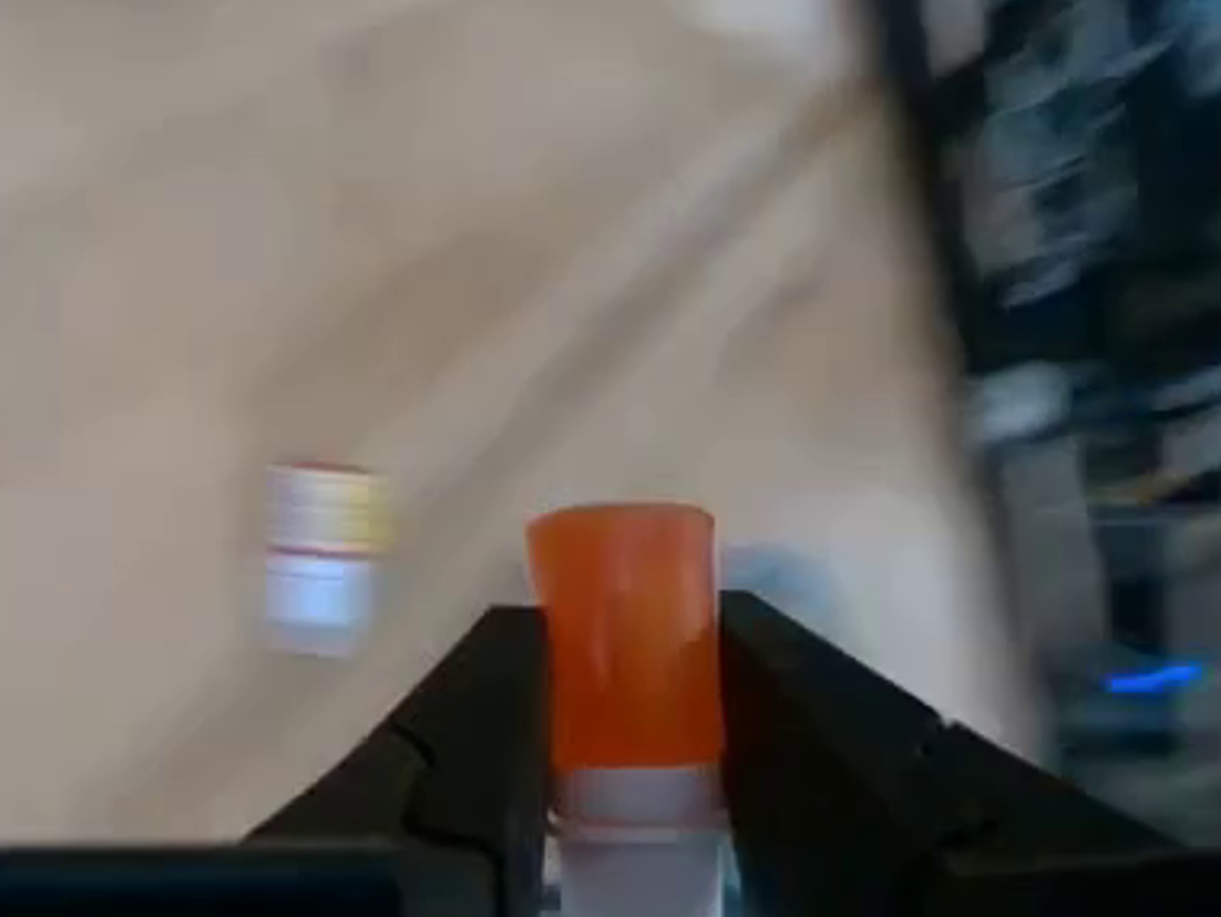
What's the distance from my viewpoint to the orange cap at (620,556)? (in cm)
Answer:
9.4 centimetres.
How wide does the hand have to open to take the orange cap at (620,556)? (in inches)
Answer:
0.6 inches.
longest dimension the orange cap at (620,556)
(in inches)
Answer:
0.9 inches.
